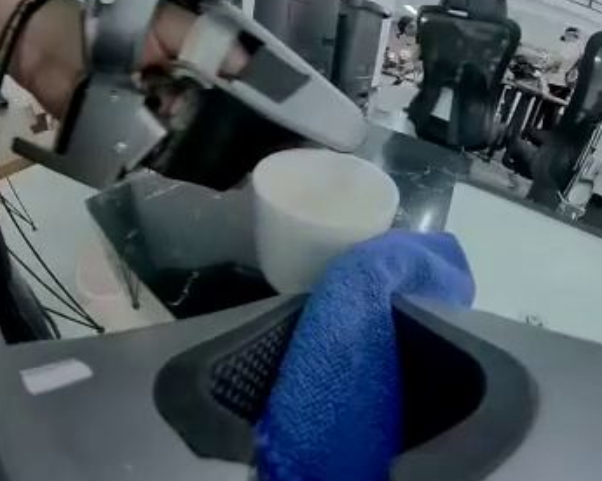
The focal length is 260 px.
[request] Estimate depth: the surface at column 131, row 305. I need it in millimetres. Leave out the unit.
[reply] 161
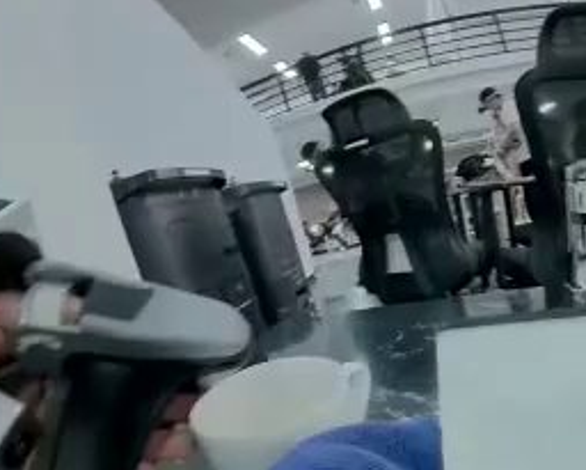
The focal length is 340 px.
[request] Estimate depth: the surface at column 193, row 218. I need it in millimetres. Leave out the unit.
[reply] 1263
